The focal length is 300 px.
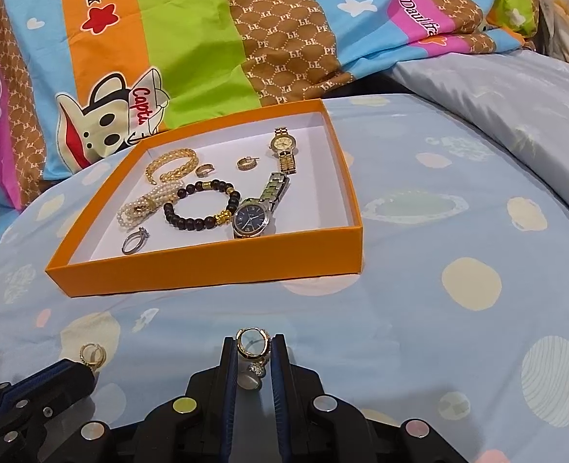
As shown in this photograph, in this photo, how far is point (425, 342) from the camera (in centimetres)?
11.6

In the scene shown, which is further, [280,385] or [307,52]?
[307,52]

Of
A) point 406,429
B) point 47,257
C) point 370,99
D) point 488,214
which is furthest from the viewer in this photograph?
point 370,99

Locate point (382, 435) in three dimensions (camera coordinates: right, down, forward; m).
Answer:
(0.028, 0.053, 0.064)

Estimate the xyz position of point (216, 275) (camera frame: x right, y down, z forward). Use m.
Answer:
(-0.036, 0.023, 0.157)

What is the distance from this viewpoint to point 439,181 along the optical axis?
20.0cm

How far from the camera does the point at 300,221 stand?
0.634ft

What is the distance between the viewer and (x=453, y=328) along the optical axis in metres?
0.12

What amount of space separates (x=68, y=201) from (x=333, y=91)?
1.297ft

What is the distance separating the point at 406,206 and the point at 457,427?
136 mm

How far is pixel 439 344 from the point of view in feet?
0.38

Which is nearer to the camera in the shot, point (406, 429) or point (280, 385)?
point (406, 429)

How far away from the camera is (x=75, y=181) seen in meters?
0.36

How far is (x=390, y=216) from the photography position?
0.18 m

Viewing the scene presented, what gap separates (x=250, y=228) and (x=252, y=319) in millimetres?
57

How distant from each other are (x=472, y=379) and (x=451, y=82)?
32.7 cm

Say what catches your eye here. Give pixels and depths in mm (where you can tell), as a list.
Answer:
- tray [205,265]: 152 mm
- matching gold earring [252,345]: 117 mm
- pale blue pillow [544,107]

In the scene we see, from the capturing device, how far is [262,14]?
39.9cm
